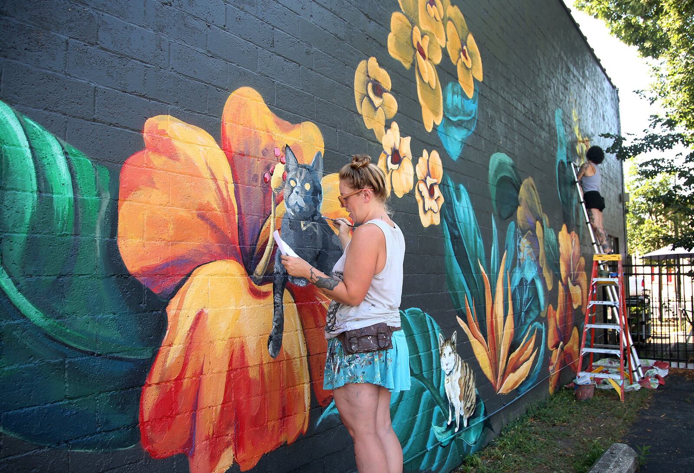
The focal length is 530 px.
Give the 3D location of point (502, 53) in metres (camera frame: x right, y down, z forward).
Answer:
(1.84, -2.17, 6.30)

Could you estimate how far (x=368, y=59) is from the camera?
3881 millimetres

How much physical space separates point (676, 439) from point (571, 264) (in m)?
3.57

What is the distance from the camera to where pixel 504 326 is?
5.84 meters

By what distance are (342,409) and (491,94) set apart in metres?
4.50

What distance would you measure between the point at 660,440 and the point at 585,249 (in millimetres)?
4601

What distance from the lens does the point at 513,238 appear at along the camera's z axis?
20.6 ft

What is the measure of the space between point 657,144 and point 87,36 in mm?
11162

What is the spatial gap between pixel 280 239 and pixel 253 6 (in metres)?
1.34

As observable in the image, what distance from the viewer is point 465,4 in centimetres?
546

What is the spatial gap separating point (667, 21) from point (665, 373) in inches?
306

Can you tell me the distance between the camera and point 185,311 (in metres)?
2.40

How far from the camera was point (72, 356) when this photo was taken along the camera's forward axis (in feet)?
6.42

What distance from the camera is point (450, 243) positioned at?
4781 mm

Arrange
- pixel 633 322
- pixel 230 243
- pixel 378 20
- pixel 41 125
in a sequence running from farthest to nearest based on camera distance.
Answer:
pixel 633 322, pixel 378 20, pixel 230 243, pixel 41 125

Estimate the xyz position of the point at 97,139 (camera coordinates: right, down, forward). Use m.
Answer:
(-0.99, -0.38, 2.11)

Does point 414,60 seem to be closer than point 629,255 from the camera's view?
Yes

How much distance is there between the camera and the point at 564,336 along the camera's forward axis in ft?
26.6

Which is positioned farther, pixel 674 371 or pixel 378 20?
pixel 674 371

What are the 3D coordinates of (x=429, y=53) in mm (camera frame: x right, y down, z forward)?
(732, -1622, 4723)

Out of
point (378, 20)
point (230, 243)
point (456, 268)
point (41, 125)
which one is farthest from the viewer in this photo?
point (456, 268)

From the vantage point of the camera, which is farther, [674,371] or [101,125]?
[674,371]

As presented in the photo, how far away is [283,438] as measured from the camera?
2.85m
